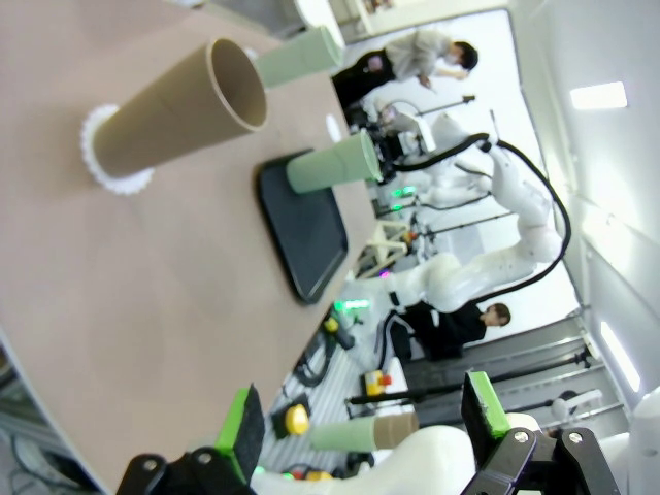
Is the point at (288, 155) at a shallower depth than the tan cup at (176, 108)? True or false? false
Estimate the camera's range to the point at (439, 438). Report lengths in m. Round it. 0.47 metres
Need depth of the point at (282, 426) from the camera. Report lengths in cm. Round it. 76 centimetres
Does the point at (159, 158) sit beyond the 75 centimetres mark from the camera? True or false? false
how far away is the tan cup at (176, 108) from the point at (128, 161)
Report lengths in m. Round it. 0.09 metres
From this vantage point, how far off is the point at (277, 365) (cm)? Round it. 53 centimetres
